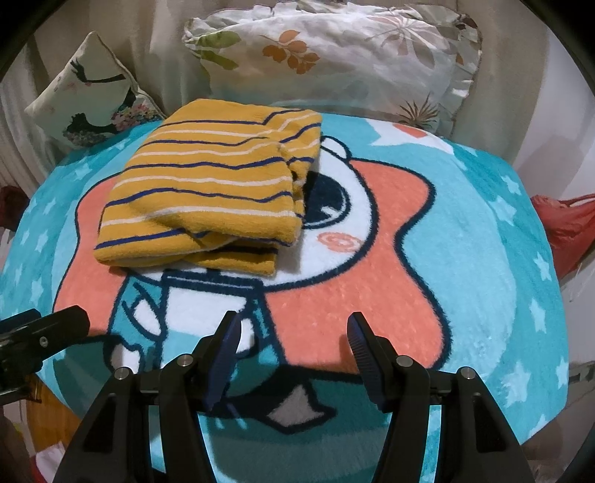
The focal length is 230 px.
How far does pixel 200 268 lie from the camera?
7.41 inches

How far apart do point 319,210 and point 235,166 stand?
8.9 centimetres

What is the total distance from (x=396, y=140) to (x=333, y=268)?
9.24 inches

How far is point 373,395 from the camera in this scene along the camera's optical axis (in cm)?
7.2

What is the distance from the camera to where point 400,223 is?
8.25 inches

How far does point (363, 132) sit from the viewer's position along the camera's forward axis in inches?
11.60

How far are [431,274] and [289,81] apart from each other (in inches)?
13.00

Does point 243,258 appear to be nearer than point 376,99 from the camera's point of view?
Yes

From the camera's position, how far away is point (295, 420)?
0.419ft

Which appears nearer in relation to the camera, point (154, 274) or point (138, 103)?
point (154, 274)

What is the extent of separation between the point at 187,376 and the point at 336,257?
151 mm

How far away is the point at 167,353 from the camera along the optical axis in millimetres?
149

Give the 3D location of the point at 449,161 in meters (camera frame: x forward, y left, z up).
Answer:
(0.262, -0.231, 0.139)

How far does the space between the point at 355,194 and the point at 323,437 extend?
0.223 metres

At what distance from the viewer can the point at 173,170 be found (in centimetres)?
17.5

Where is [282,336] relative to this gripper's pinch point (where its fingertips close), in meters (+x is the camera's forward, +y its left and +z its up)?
(0.031, 0.010, -0.023)

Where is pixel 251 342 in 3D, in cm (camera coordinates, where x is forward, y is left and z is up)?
(15.7, 3.1, -6.4)

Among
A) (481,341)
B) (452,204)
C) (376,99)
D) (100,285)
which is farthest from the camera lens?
(376,99)

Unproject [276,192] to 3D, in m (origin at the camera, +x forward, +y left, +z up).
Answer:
(0.163, 0.013, 0.046)

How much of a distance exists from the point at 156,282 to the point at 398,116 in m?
0.420

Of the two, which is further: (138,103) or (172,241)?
(138,103)

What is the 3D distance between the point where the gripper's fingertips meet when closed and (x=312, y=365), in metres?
0.048

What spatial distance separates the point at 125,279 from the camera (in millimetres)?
182

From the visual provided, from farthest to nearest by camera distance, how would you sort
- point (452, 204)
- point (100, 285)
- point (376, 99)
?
point (376, 99) > point (452, 204) > point (100, 285)

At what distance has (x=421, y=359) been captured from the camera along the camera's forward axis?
0.143 m

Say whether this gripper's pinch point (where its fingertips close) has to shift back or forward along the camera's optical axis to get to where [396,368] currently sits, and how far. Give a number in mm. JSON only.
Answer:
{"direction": "back", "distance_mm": 57}

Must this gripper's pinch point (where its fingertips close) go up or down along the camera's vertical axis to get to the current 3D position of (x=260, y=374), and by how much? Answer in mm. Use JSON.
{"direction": "down", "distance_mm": 49}
